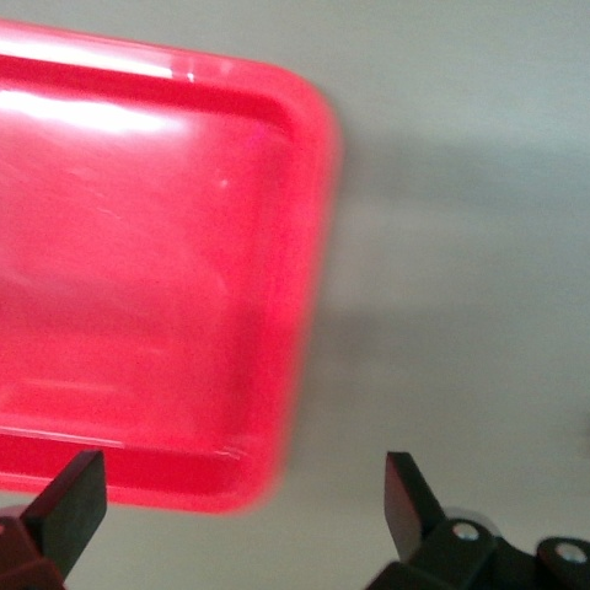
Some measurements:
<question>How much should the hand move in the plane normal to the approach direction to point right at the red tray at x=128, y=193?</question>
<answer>Left 0.072 m and up 0.112 m</answer>
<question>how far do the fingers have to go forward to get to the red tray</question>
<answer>0.111 m</answer>
